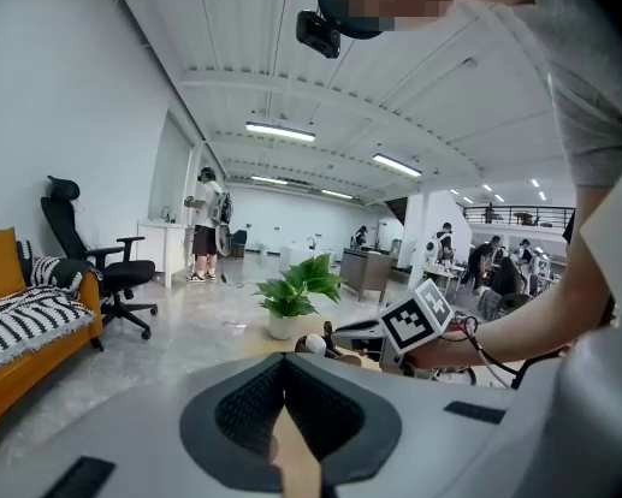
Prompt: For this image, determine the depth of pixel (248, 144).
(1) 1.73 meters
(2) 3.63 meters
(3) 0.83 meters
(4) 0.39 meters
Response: (2)

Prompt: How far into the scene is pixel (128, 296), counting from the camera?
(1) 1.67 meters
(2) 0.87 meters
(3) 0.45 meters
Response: (2)

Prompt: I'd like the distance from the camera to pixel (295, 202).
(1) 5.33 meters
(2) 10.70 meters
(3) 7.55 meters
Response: (1)

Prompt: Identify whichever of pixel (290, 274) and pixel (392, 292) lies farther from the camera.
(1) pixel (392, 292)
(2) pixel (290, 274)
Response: (1)

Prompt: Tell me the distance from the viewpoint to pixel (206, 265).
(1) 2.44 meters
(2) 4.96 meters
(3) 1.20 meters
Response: (1)

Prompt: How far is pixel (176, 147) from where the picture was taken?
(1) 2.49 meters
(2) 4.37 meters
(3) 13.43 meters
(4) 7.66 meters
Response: (1)

